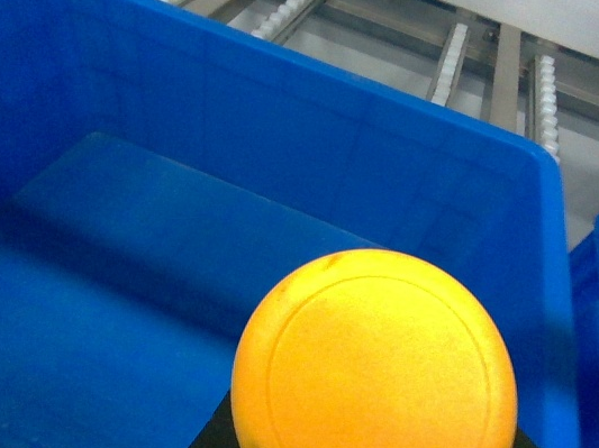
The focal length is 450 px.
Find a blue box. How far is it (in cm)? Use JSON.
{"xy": [277, 72], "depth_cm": 34.3}
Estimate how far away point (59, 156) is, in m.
0.43
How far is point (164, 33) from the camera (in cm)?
35.1
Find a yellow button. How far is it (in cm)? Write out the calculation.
Location: (375, 376)
Endpoints: (233, 373), (514, 373)
Size in pixels = 514 - 233 = 281 px
Real size: about 4.1 cm
Distance = focal length * real size / size in pixels = 450 * 4.1 / 281 = 6.6 cm
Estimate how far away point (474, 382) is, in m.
0.06
